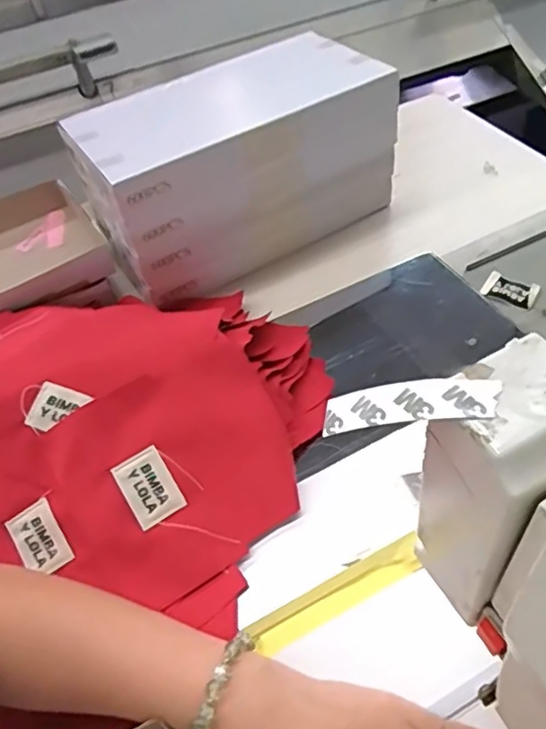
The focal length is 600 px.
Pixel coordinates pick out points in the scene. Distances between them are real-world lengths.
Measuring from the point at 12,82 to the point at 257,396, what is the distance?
0.836 metres

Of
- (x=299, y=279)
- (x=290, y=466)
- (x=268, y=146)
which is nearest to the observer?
(x=290, y=466)

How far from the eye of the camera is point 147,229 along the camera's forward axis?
55.1 cm

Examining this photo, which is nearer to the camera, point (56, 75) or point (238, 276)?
point (238, 276)

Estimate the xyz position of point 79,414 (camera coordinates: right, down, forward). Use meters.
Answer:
(-0.141, 0.037, 0.440)

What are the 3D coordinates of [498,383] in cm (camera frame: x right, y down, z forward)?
(7.3, 0.6, 19.0)

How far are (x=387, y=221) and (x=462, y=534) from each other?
20.67 inches

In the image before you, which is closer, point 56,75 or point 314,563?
point 314,563

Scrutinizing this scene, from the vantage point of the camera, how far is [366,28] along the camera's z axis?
123.2 centimetres

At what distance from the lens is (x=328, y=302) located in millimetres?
584

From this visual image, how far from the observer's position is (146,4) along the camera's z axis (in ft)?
4.080

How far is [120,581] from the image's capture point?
1.354 feet

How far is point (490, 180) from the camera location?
727 mm

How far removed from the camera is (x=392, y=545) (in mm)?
411

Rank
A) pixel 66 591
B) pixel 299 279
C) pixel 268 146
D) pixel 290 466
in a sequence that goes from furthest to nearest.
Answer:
pixel 299 279 > pixel 268 146 > pixel 290 466 > pixel 66 591

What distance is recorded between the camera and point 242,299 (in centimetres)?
60.5

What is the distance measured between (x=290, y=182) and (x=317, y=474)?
0.985ft

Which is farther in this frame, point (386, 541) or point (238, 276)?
point (238, 276)

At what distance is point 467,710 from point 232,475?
209mm

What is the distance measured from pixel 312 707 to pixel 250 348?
0.867 ft

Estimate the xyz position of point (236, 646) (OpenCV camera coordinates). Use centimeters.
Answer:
(-2.0, 15.9, 33.7)

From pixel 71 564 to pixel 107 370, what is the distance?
0.139 m

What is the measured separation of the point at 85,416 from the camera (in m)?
0.440
